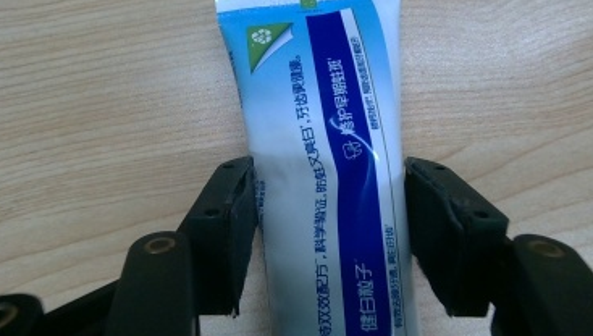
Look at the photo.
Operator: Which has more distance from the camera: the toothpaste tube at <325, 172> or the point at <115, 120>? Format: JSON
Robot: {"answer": "point at <115, 120>"}
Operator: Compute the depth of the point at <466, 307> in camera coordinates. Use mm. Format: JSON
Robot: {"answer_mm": 73}
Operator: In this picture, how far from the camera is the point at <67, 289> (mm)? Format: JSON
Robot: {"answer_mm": 120}
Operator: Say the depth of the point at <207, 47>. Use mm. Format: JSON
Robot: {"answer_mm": 123}
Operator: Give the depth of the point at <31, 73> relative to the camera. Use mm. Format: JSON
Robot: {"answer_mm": 128}
